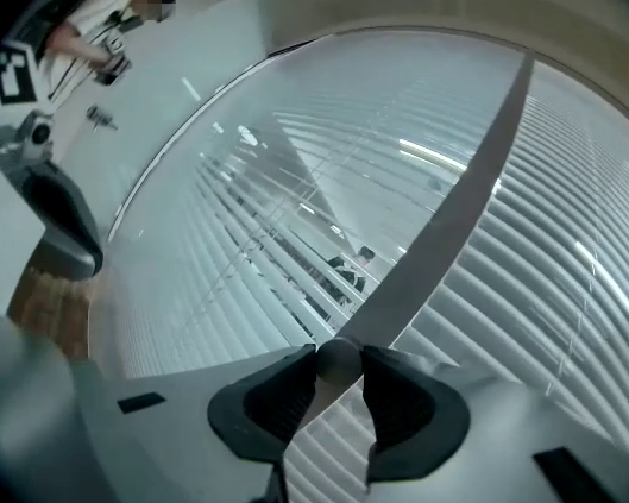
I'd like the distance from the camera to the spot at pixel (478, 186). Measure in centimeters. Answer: Around 11.1 cm.
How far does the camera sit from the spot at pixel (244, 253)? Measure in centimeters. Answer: Estimated at 21.6 cm.
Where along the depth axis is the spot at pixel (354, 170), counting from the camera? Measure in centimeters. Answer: Looks like 19.2 cm.
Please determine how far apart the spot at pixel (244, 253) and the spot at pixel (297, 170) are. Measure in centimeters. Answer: Just about 13.1 cm.
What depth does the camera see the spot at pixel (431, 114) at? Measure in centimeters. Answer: Close to 17.9 cm.
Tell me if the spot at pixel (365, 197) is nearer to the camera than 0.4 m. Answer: yes
